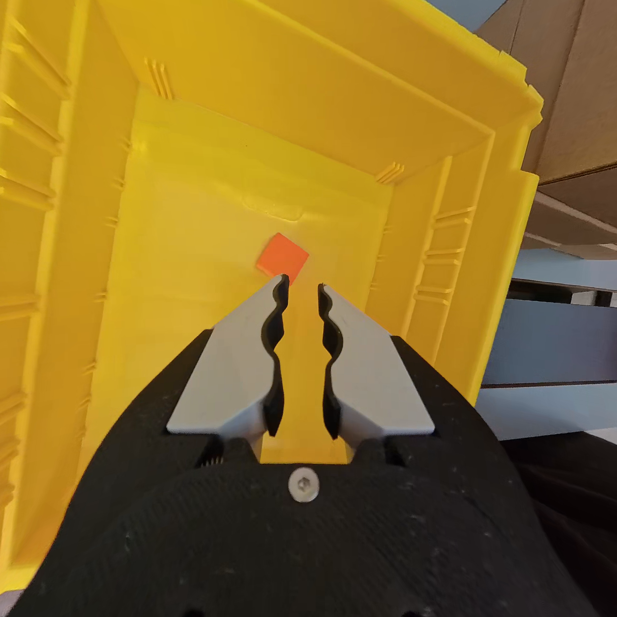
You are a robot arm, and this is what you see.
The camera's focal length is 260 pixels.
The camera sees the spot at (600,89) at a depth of 120 millimetres.
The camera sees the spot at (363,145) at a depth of 167 millimetres.
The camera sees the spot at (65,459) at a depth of 152 millimetres.
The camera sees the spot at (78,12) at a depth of 105 millimetres.
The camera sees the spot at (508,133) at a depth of 131 millimetres.
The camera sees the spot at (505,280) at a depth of 124 millimetres.
